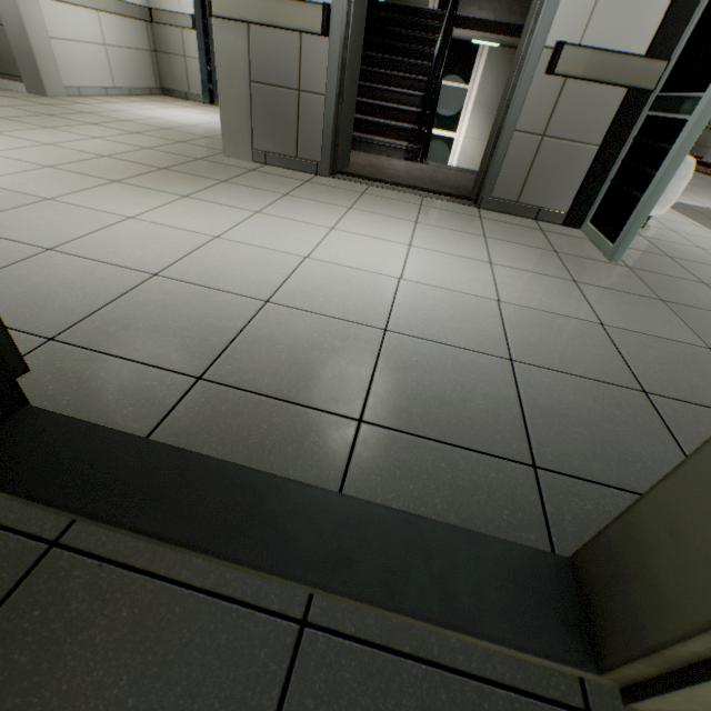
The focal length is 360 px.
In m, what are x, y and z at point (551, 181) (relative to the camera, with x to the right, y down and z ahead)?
(1.63, -1.44, 2.95)

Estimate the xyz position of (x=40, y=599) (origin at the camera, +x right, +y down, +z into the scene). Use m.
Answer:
(-0.54, 0.42, 0.61)

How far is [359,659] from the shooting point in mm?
610

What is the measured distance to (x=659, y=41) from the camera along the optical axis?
2.35m

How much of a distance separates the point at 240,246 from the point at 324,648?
1.73 metres

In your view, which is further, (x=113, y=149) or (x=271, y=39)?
(x=113, y=149)

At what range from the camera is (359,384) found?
1.15 metres

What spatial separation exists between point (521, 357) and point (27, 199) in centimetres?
265

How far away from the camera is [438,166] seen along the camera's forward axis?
4.62 metres

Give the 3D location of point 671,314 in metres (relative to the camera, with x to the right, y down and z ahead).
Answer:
(1.72, -0.22, 1.93)

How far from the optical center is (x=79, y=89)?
4938mm

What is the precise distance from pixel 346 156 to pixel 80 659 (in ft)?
13.0

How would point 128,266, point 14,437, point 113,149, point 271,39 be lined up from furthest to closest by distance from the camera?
point 113,149, point 271,39, point 128,266, point 14,437

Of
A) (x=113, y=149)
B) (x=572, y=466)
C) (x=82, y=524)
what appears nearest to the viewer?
(x=82, y=524)

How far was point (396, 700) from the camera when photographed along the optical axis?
0.58 meters

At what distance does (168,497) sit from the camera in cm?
75

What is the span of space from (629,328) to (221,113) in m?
3.53

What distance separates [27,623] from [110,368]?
65 cm

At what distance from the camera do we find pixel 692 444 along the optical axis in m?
1.15

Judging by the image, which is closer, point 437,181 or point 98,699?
point 98,699

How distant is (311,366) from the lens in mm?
1189

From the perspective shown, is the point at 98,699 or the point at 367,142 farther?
the point at 367,142

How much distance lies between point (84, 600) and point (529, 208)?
11.8 feet
